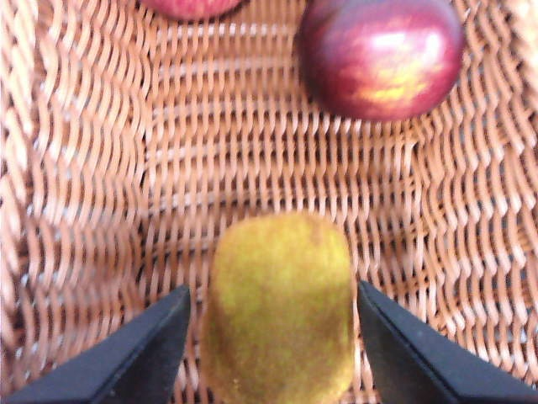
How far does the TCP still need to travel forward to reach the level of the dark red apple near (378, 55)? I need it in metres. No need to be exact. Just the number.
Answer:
0.05
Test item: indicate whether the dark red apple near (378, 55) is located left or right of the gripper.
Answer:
right
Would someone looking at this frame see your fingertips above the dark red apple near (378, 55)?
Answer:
no
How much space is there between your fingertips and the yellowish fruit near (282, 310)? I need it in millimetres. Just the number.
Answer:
7
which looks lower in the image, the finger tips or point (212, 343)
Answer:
point (212, 343)
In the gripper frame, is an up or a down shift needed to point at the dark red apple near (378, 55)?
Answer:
up
